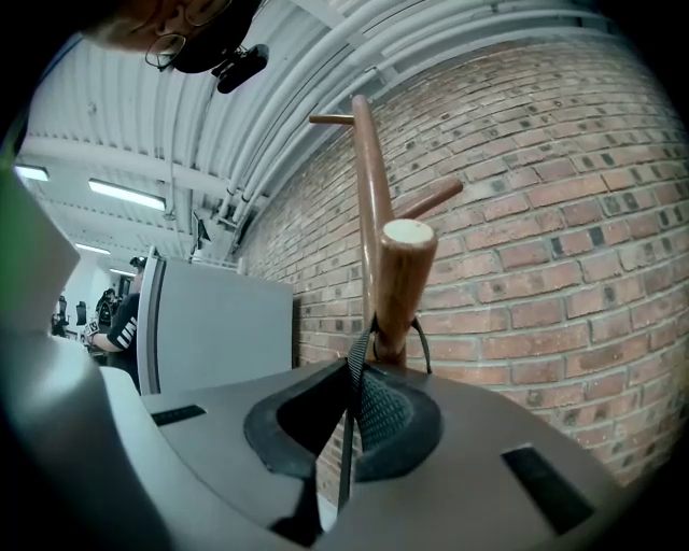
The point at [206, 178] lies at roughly 139.3 centimeters from the camera.
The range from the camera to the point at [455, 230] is 33.7 centimeters.
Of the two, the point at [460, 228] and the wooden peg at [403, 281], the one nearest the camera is the wooden peg at [403, 281].
